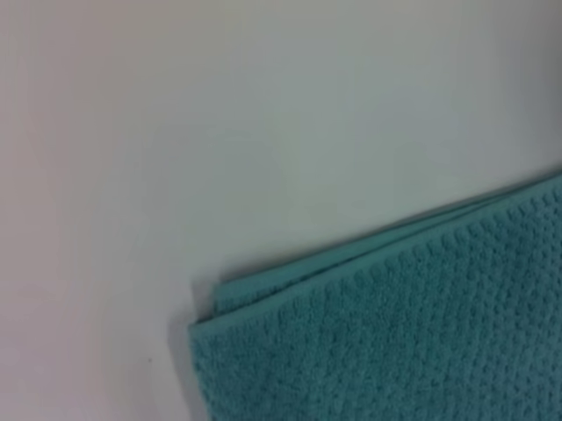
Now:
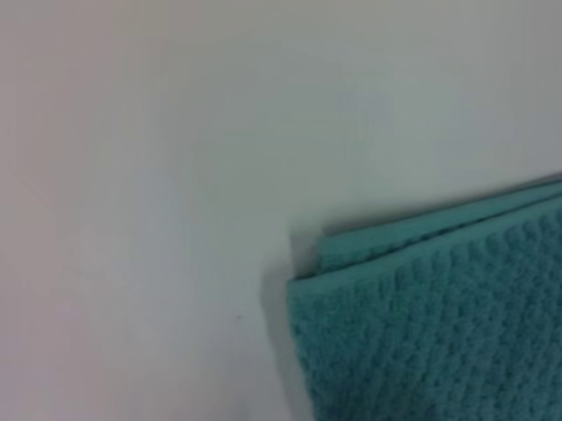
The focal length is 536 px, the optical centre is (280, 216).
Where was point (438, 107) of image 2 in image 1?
[311, 168]
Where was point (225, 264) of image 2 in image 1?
[134, 315]
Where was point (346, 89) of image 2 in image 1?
[232, 158]
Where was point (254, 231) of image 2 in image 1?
[159, 284]
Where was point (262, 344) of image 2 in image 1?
[172, 382]
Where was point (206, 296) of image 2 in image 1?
[119, 345]
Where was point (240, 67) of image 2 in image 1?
[138, 145]
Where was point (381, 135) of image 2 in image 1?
[264, 194]
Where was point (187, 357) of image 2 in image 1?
[104, 400]
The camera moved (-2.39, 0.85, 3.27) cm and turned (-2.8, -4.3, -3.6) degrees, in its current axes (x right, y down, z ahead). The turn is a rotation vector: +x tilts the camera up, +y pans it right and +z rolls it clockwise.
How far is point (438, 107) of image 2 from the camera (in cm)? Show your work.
Match in image 1: (311, 168)
Lens distortion: small
Without the rotation = (311, 168) rotated by (2.8, 4.3, 3.6) degrees = (356, 144)
Disparity in x = 356 - 438 = -82 px
Pixels from centre = 356 - 280 = 76 px
Depth = (focal length * move right - pixels from centre * move ahead) / disparity = (536 * (-2.39) - 76 * 3.27) / (-82) = (-1281.04 - 248.52) / (-82) = -1529.56 / (-82) = 18.7 cm
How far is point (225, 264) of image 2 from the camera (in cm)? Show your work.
Match in image 1: (134, 315)
Lens distortion: small
Without the rotation = (134, 315) rotated by (2.8, 4.3, 3.6) degrees = (172, 279)
Disparity in x = 172 - 225 = -53 px
Pixels from centre = 172 - 280 = -108 px
Depth = (focal length * move right - pixels from centre * move ahead) / disparity = (536 * (-2.39) - (-108) * 3.27) / (-53) = (-1281.04 - (-353.16)) / (-53) = -927.88 / (-53) = 17.5 cm
